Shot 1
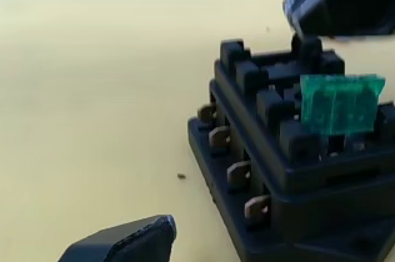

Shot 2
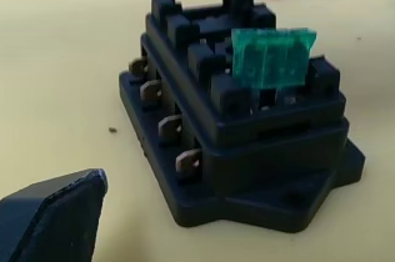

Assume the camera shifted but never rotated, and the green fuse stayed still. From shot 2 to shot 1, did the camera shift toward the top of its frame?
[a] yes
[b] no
a
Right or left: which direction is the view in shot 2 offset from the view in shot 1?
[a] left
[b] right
b
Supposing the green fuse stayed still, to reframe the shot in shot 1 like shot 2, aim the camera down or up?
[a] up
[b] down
b
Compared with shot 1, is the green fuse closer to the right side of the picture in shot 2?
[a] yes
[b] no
b
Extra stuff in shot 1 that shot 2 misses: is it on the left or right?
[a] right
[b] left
b
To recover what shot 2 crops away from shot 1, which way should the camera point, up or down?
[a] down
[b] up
b
